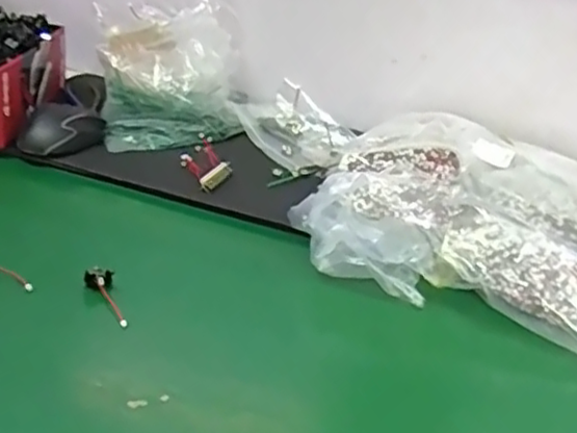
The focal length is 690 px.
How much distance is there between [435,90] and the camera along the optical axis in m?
0.951

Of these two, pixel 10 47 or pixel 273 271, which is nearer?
pixel 273 271

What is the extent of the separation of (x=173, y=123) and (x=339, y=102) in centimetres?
25.1

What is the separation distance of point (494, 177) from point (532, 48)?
30.5 cm

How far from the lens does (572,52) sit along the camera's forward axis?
2.994 ft

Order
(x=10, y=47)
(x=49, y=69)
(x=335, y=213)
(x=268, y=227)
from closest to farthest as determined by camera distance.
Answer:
(x=335, y=213) → (x=268, y=227) → (x=10, y=47) → (x=49, y=69)

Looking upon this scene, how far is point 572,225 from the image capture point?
68.5cm

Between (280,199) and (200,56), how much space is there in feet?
0.842

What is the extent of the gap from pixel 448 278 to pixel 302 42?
0.458 metres

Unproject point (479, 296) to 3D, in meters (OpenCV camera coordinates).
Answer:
(0.178, 0.074, 0.638)

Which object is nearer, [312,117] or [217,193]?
[217,193]

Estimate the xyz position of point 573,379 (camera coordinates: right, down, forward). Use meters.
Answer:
(0.261, 0.149, 0.629)

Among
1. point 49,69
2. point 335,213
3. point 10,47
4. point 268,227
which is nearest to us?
point 335,213

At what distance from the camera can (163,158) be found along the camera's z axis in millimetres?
835

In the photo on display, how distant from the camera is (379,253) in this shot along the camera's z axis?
2.097 feet

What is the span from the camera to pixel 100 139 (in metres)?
0.812

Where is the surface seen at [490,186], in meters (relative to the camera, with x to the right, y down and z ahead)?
(0.207, -0.030, 0.706)

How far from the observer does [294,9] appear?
36.79 inches

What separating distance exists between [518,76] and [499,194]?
0.958 ft

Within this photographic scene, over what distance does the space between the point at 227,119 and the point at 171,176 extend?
0.133 m

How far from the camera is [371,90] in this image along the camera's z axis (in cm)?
97.2

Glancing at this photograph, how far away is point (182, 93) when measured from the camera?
0.870m

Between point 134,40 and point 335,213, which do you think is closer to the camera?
point 335,213
